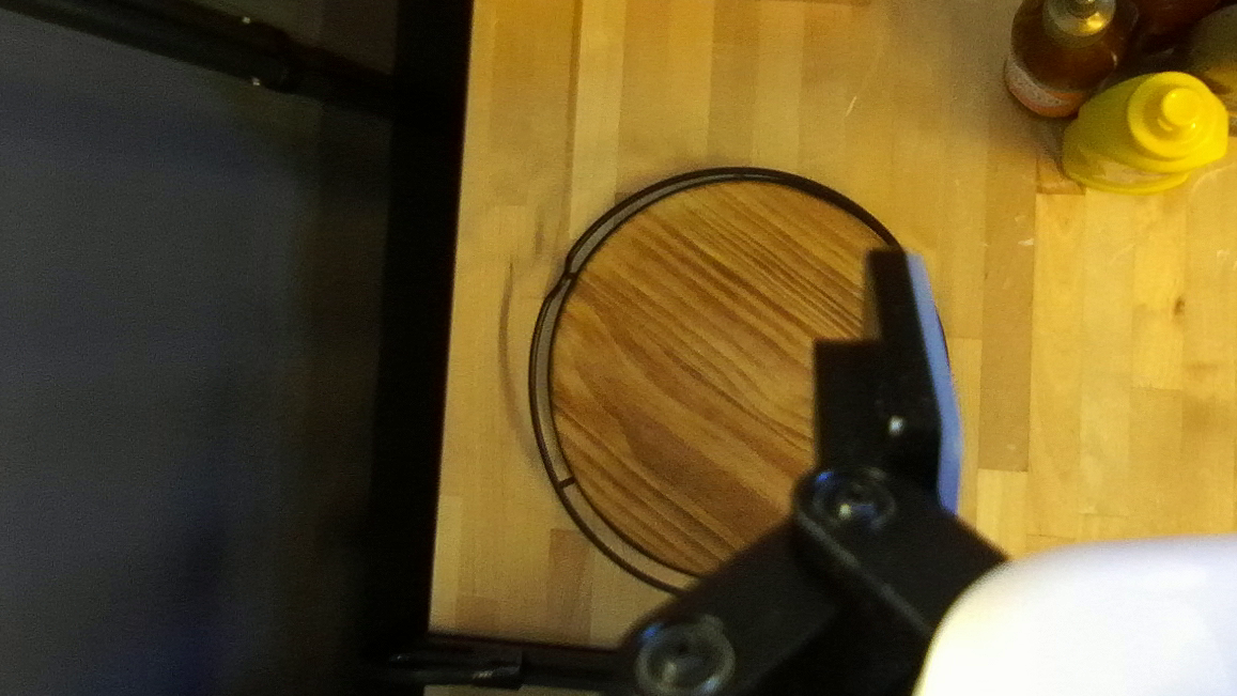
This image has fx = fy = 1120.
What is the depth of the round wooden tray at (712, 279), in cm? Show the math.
True span ≈ 24.1 cm
Edge pixels: (609, 555), (760, 169)
Span in pixels = √((760 - 609)² + (555 - 169)²) = 414 px
Depth = focal length × true span / span in pixels = 1120 × 24.1 / 414 = 65.2 cm
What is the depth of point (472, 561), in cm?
68.7
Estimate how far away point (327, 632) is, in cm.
83.2
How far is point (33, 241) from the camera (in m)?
0.583
